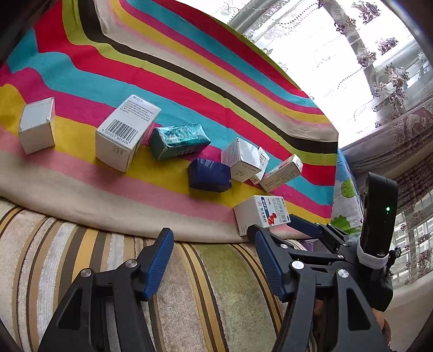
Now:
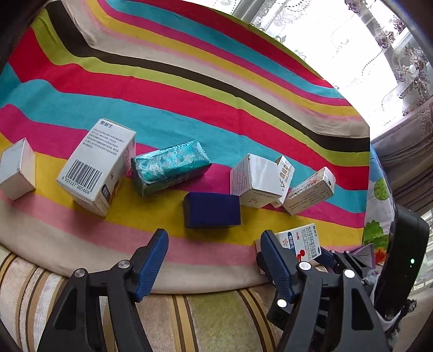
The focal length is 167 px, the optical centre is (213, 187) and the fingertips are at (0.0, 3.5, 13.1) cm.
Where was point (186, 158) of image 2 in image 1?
[193, 134]
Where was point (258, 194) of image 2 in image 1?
[245, 166]
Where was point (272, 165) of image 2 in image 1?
[254, 148]
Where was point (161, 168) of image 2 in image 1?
[178, 138]
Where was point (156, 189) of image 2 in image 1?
[170, 155]
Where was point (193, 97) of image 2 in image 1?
[191, 92]
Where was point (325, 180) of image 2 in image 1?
[294, 162]
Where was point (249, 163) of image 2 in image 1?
[238, 144]
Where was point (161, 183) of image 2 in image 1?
[176, 150]
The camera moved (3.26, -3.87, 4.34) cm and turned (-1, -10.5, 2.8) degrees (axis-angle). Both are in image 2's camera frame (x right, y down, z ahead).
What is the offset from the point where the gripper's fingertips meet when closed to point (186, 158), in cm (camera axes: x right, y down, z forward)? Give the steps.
Match in image 1: (193, 134)
Lens distortion: small
Corrected for the turn = (193, 134) rotated by (1, 10.5, -2.8) degrees = (221, 131)
Shift in x = 221 - 186 = 35 px
Pixels from centre = 221 - 213 = 8 px
Depth = (focal length * move right - pixels from centre * move ahead) / shift = (167 * 3.26 - 8 * 4.34) / 35 = (544.42 - 34.72) / 35 = 509.7 / 35 = 14.6 cm
Right of the camera = (x - centre x) * depth / focal length = (186 - 213) * 14.6 / 167 = -2.4 cm
Down from the camera = (y - centre y) * depth / focal length = (158 - 187) * 14.6 / 167 = -2.5 cm
From the fingertips = (right, down, depth) - fingertips = (-2.4, -2.5, 14.6) - (0.0, 3.5, 13.1) = (-2.4, -6.0, 1.5) cm
Is that point where the fingertips would close? no
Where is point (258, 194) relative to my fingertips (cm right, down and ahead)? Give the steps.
Match in image 1: (245, 166)
Lens distortion: small
Corrected for the turn = (245, 166) rotated by (1, 10.5, -2.8) degrees = (277, 159)
Shift in y = 159 - 194 = -35 px
Pixels from centre = 159 - 187 = -28 px
Depth = (focal length * move down - pixels from centre * move ahead) / shift = (167 * (-3.87) - (-28) * 4.34) / (-35) = (-646.29 - (-121.52)) / (-35) = -524.77 / (-35) = 15.0 cm
Right of the camera ~ 4.2 cm
Down from the camera ~ 0.6 cm
From the fingertips = (right, down, depth) - fingertips = (4.2, 0.6, 15.0) - (0.0, 3.5, 13.1) = (4.2, -2.9, 1.9) cm
Is that point where the fingertips would close? no
